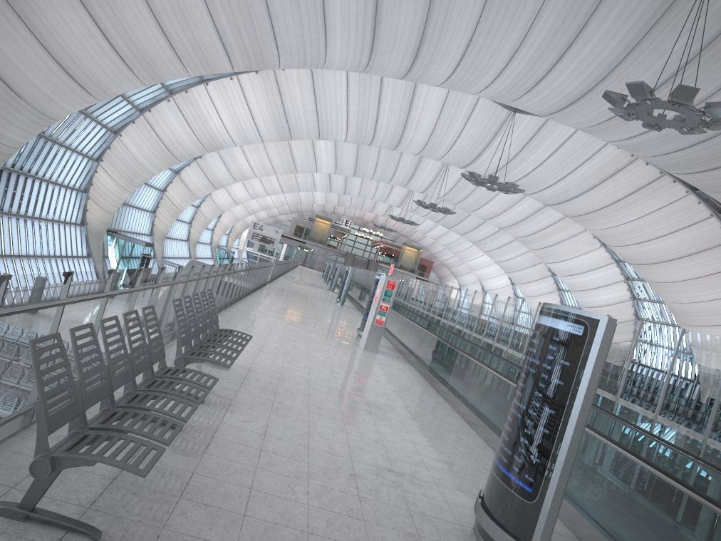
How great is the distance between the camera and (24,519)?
3.11 meters

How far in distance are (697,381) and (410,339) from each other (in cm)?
961

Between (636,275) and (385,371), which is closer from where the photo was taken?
(385,371)

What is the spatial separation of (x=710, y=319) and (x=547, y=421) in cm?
4927

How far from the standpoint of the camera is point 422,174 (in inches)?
2416

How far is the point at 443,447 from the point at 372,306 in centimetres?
834

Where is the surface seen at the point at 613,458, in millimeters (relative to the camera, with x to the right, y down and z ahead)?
(2256, 1675, 5626)

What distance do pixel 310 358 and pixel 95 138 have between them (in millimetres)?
33559

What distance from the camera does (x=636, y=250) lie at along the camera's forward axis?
4735cm

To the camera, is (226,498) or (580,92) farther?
(580,92)

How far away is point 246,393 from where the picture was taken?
7.13 m

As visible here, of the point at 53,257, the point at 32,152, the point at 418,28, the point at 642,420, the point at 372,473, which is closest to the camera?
the point at 372,473

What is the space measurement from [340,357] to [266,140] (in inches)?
1453

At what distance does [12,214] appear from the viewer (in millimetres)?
33128

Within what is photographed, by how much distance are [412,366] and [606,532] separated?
30.2 feet

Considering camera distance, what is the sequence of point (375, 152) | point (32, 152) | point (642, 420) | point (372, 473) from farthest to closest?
1. point (375, 152)
2. point (32, 152)
3. point (642, 420)
4. point (372, 473)

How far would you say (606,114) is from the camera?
2869 centimetres

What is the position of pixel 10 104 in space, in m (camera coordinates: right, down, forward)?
(-14.06, -6.67, 25.37)

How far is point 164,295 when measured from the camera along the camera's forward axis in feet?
26.0

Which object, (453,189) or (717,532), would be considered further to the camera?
(453,189)

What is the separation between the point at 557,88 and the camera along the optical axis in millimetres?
27629

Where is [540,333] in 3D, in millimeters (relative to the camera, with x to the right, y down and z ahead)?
(1355, 478, 4761)

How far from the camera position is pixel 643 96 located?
18.8 metres
